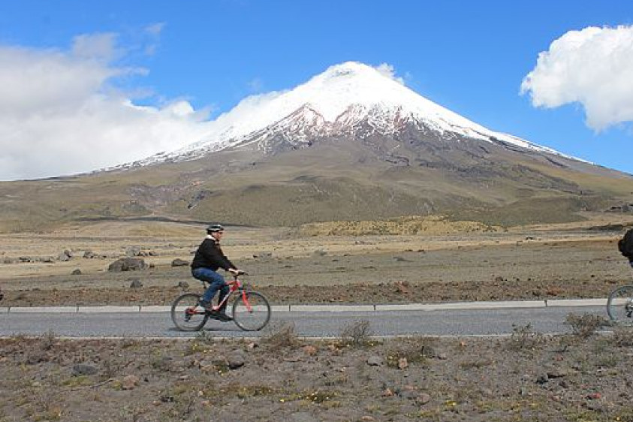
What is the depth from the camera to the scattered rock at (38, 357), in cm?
966.4
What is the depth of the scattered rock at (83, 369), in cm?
898.4
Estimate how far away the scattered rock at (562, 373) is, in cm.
782.0
